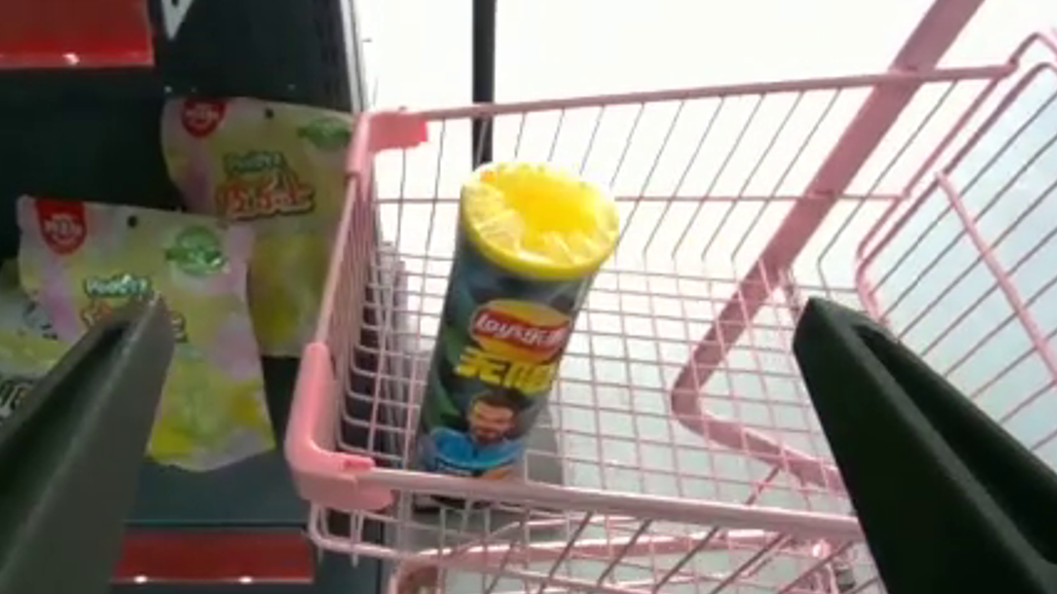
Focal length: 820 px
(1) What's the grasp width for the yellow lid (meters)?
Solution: About 0.066 meters.
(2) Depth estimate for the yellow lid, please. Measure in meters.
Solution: I'd say 0.344 meters.
